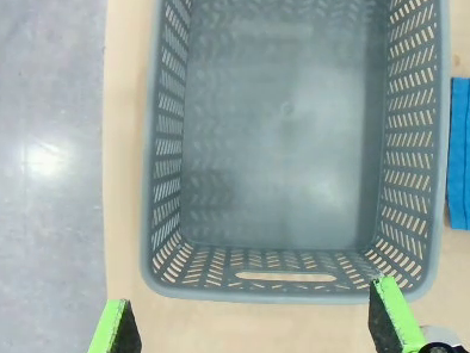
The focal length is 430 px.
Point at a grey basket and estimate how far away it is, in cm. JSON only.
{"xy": [300, 93], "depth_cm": 41.9}
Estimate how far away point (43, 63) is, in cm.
125.6
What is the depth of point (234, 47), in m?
0.414
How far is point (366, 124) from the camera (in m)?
0.424
